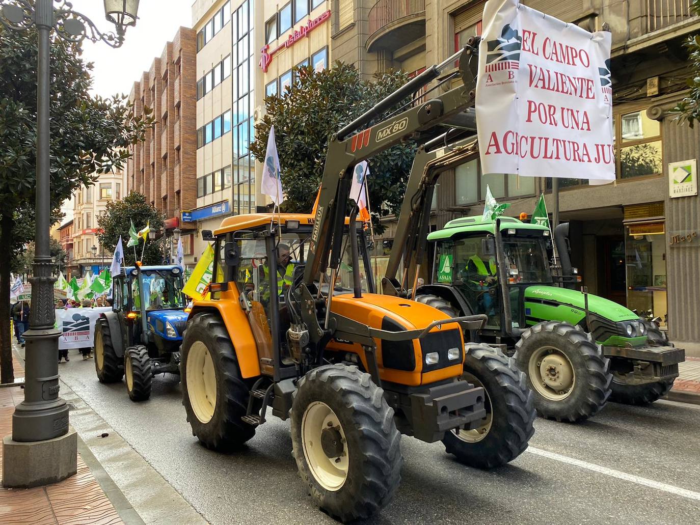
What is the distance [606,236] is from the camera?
1476 cm

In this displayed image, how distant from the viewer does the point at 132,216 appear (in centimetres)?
3484

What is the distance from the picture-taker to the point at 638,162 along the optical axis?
472 inches

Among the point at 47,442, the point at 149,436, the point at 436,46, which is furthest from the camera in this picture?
the point at 436,46

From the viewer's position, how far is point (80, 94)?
8.69 m

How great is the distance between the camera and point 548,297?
7.65 metres

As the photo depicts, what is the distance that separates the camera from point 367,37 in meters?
19.2

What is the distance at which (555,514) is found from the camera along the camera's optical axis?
4.04 m

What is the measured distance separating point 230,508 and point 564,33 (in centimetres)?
462

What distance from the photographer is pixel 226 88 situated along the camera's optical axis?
32.1 meters

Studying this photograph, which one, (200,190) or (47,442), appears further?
(200,190)

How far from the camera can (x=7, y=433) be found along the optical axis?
642cm

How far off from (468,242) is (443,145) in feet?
8.06

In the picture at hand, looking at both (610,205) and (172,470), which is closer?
(172,470)

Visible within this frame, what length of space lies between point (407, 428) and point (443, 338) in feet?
2.68

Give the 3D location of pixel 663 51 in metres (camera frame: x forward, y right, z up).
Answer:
(10.95, 6.65, 4.47)

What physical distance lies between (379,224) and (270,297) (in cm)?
932

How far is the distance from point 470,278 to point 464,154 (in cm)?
313

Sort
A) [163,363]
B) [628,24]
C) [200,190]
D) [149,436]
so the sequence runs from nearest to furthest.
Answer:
[149,436], [163,363], [628,24], [200,190]

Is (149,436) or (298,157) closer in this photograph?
(149,436)

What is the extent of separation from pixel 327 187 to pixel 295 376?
189 cm

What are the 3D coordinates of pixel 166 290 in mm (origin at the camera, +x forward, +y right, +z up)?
(10406, -3699, -564)

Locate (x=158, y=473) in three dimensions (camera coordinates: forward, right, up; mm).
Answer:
(5207, -1928, -2126)
